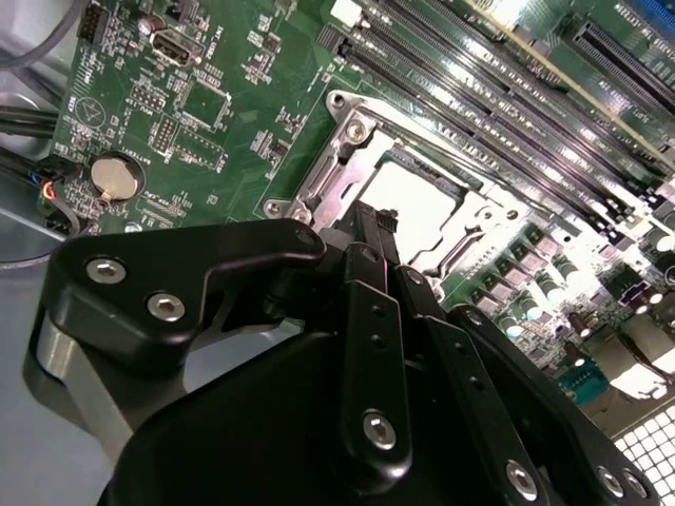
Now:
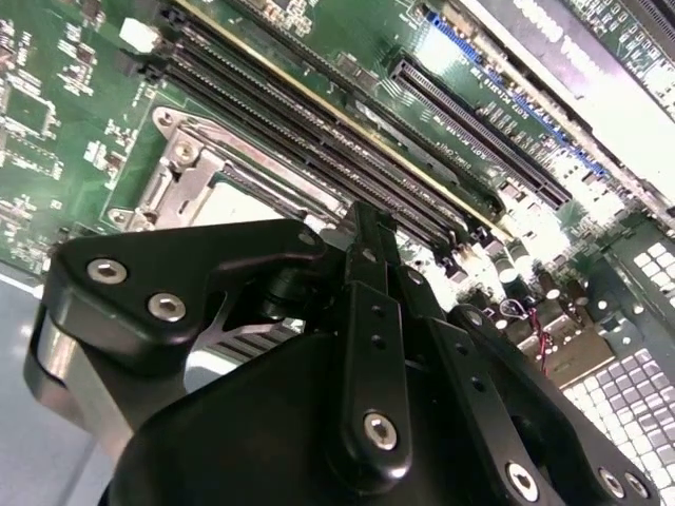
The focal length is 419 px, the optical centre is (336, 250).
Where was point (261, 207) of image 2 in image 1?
[424, 185]
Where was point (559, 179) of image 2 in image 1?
out of view
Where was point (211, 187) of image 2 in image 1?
[377, 167]
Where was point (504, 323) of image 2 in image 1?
[659, 296]
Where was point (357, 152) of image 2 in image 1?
[521, 123]
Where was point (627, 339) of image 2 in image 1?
out of view
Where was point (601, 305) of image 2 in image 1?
out of view
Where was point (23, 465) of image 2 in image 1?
hidden
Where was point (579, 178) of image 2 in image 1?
out of view
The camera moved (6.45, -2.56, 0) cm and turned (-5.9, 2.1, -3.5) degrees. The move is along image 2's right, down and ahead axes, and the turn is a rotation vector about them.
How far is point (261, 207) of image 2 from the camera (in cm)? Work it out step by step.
Match in image 1: (424, 185)
Lens distortion: small
Corrected for the turn = (424, 185) rotated by (5.9, -2.1, 3.5) degrees = (415, 146)
Parallax in x = 415 − 261 = 154 px
Pixels from centre = 415 − 336 = 79 px
Depth = (focal length × move right − pixels from centre × move ahead) / parallax = (419 × 6.45 − 79 × 0) / 154 = (2702.55 − 0) / 154 = 2702.55 / 154 = 17.5 cm
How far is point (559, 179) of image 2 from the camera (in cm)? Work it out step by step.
Match in image 1: out of view, so can't triangulate
Depth by eye ≈ 17.1 cm
